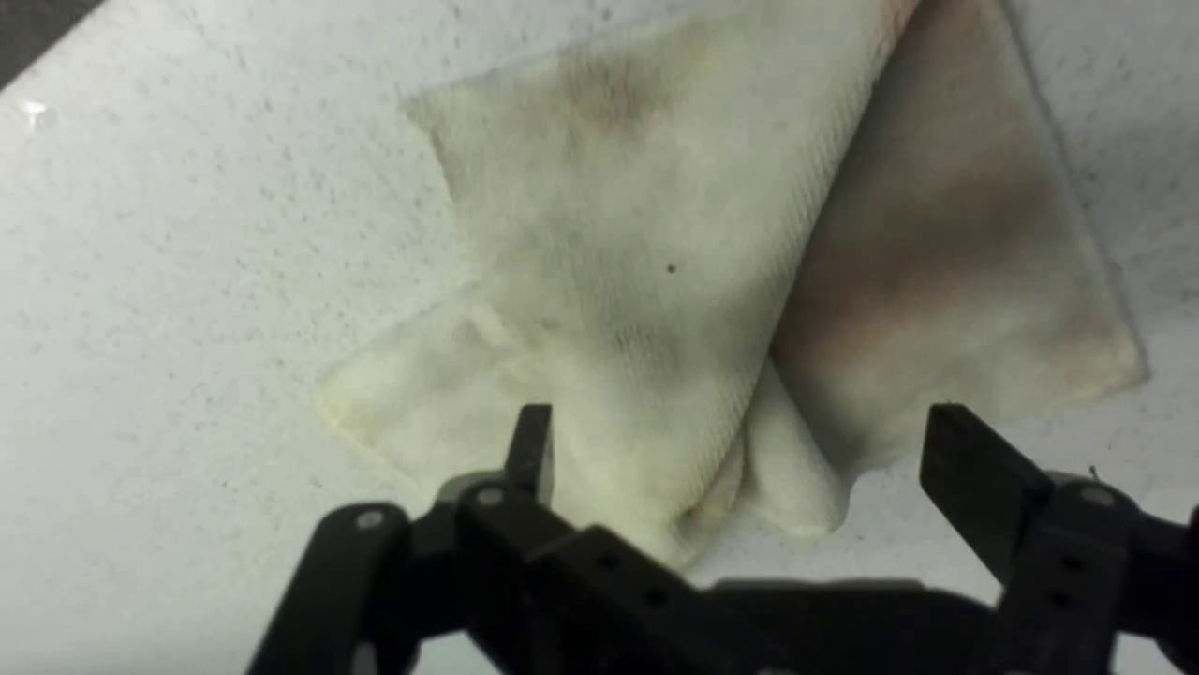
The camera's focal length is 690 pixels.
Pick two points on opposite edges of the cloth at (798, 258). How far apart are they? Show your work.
Physical span ≈ 26.6 cm
Edges: (320, 408), (1060, 177)
Span in the image = √((1060 − 320)² + (408 − 177)²) = 775 px
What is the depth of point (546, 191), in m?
0.203
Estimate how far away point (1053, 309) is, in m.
0.205
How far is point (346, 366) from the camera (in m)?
0.265
